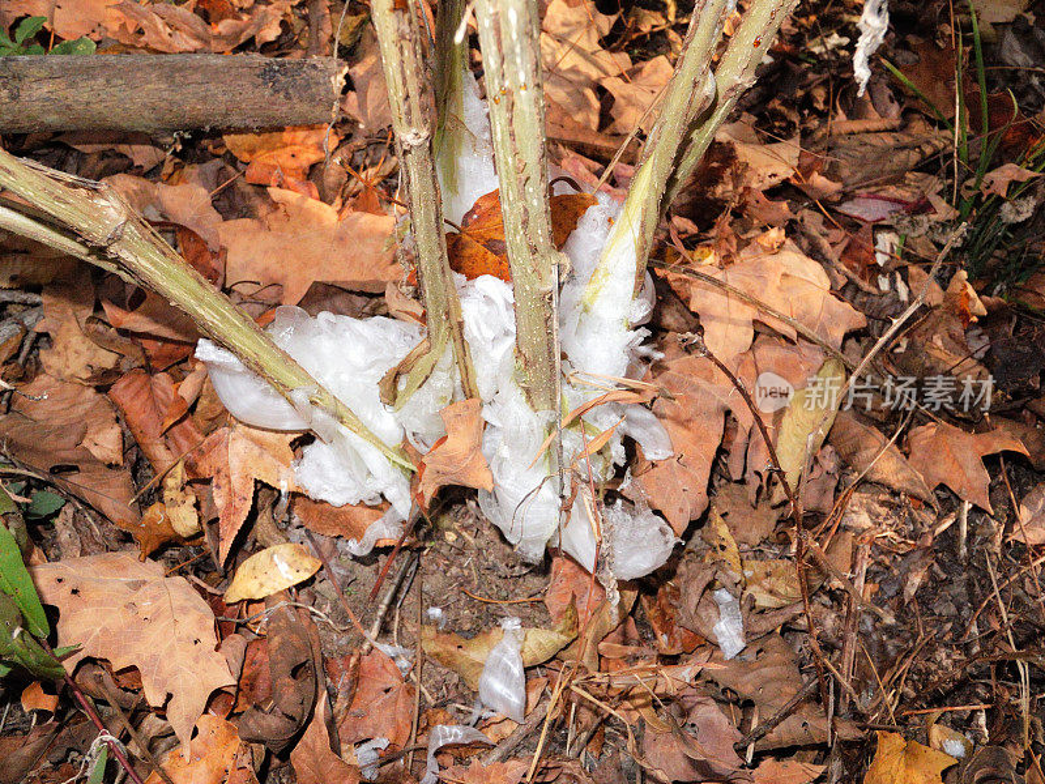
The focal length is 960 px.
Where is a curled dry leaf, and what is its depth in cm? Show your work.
Pixel: (137, 629)
Opposite edges: (46, 563), (213, 689)
Size in the image = sqrt((213 - 46)^2 + (689 - 563)^2) = 209 px
Actual size: about 8.5 cm
Distance from the camera = focal length * actual size / size in the image = 960 * 8.5 / 209 = 39.0 cm
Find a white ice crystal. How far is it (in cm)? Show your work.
Pixel: (498, 387)
Opposite edges: (212, 379), (659, 422)
Size in the image = sqrt((659 - 212)^2 + (422 - 379)^2) = 449 px
Actual size: about 18.6 cm
Distance from the camera = focal length * actual size / size in the image = 960 * 18.6 / 449 = 39.8 cm
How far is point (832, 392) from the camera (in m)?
0.463
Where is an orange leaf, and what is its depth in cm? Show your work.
Pixel: (241, 473)
Opposite edges: (218, 561), (260, 430)
Size in the image = sqrt((260 - 218)^2 + (561 - 430)^2) = 138 px
Actual size: about 5.9 cm
Distance from the camera = focal length * actual size / size in the image = 960 * 5.9 / 138 = 41.0 cm
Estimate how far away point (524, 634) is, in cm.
41.8
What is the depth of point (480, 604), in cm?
42.8
